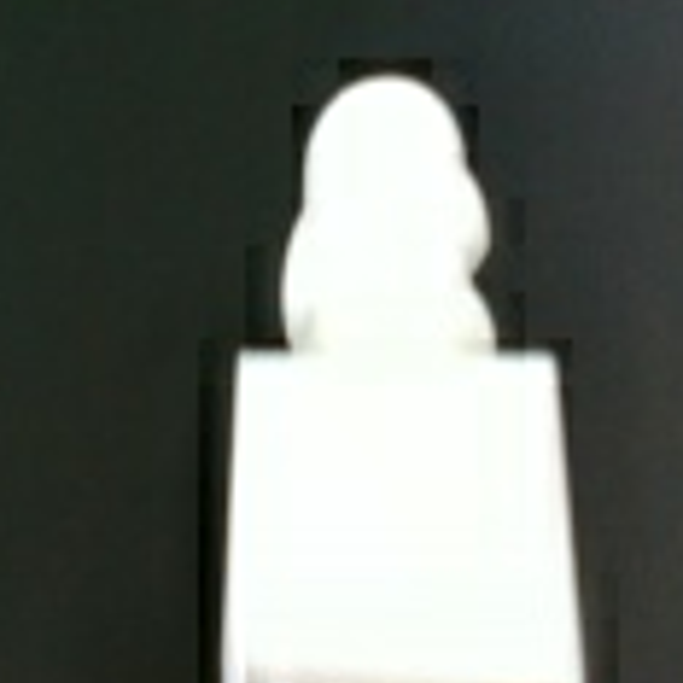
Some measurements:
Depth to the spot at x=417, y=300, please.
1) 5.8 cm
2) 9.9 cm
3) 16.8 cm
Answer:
2
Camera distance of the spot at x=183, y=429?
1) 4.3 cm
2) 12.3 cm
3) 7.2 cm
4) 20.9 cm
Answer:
2
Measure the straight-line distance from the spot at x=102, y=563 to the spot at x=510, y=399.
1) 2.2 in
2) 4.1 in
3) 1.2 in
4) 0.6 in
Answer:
1
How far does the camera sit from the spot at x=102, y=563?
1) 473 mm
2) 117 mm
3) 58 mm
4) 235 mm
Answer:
2
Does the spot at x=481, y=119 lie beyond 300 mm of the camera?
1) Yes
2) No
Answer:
2
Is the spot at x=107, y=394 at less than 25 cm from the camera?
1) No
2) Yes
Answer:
2
